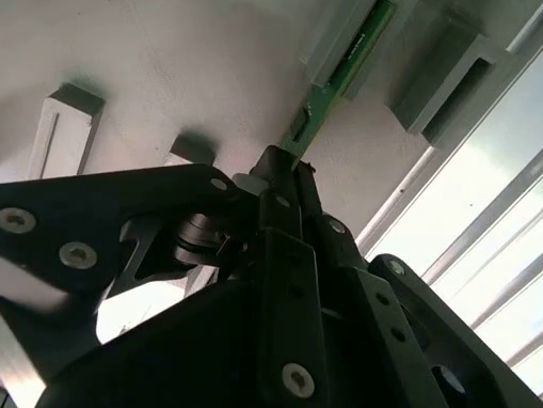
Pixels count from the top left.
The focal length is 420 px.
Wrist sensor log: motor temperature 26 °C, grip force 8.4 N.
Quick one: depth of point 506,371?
9.8 cm

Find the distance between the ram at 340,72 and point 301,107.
2.6 cm

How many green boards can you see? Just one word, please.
One

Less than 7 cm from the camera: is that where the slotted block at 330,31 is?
nope

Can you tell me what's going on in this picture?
A black robotic gripper is holding a thin green circuit board over a grey surface with several blocky pieces on it.

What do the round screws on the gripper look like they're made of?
They look like they're made of metal.

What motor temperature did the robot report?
The reported motor temperature is 26 °C.

